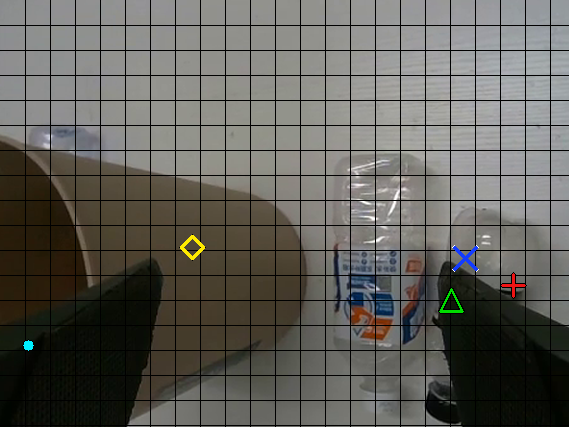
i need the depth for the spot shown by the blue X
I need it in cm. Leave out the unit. 33.2
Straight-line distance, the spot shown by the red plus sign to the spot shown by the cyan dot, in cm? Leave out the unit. 30.7
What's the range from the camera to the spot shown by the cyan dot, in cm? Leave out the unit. 8.7
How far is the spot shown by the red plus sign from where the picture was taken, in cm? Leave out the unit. 32.2
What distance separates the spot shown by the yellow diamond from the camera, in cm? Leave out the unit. 30.9
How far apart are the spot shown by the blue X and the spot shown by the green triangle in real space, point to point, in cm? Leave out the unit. 21.8
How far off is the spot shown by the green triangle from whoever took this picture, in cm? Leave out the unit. 12.9
